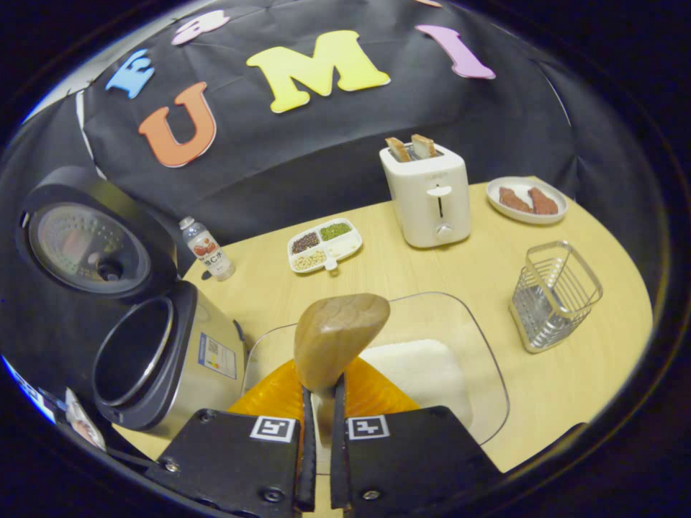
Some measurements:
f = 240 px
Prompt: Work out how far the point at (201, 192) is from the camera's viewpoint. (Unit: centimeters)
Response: 63.9 cm, roughly.

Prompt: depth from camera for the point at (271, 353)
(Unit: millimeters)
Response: About 309 mm from the camera.

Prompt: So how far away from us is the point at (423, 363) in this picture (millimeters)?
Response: Depth: 235 mm.

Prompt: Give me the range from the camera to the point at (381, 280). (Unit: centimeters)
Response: Maybe 37.5 cm.

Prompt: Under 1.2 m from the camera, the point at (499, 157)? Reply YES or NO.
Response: YES

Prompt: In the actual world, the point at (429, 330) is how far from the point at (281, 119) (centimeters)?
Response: Somewhere around 67.1 cm.

